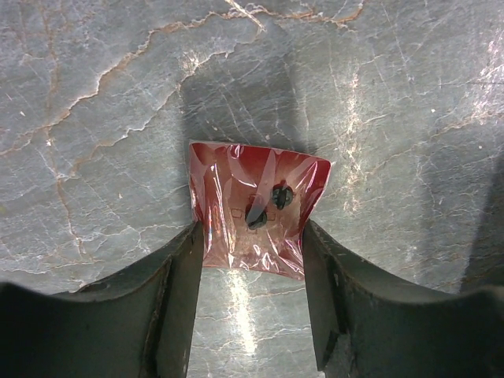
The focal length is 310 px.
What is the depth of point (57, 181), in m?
0.14
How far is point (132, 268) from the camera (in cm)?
9.0
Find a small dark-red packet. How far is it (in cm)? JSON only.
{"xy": [252, 193], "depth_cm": 14.0}
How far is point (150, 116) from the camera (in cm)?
12.7
